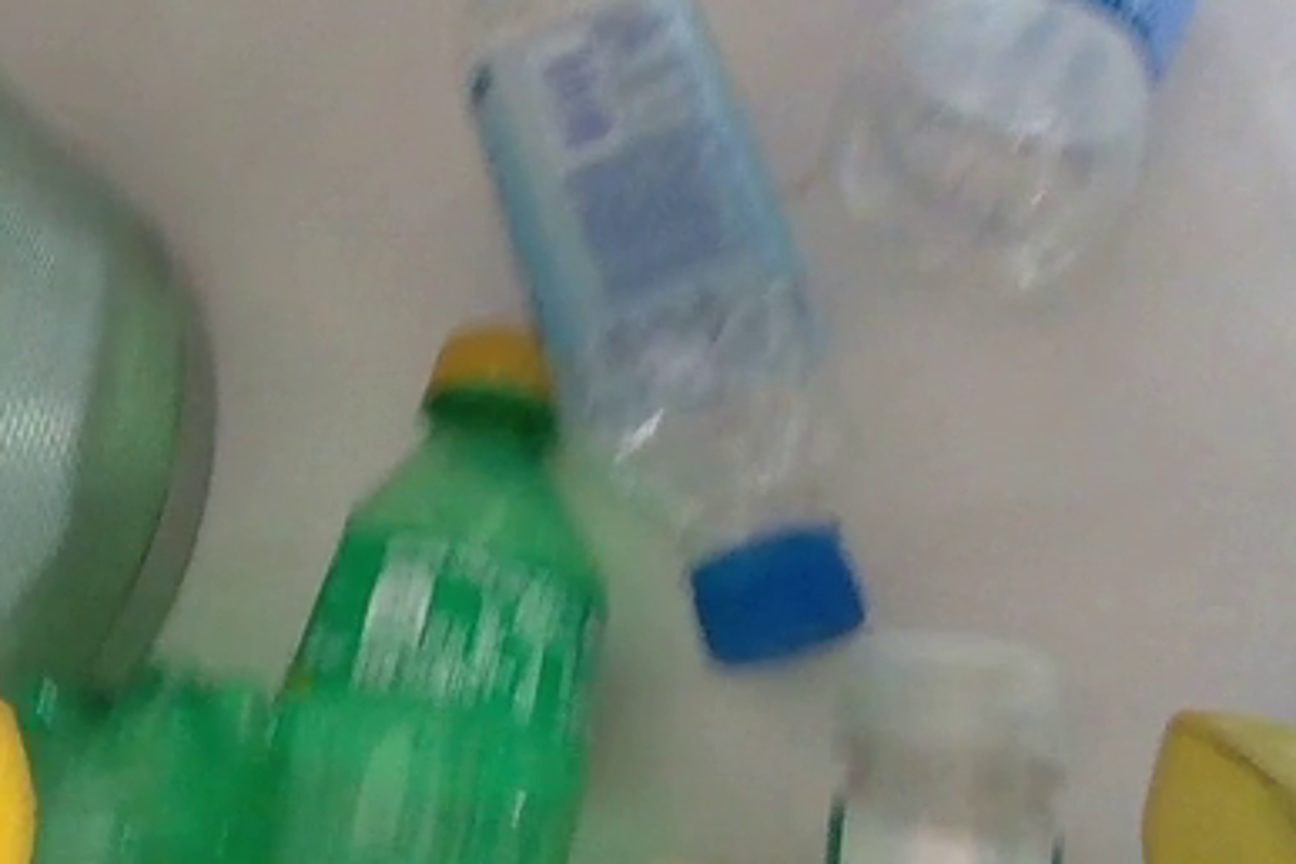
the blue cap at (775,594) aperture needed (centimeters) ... 3.0
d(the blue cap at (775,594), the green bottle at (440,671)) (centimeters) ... 6.3
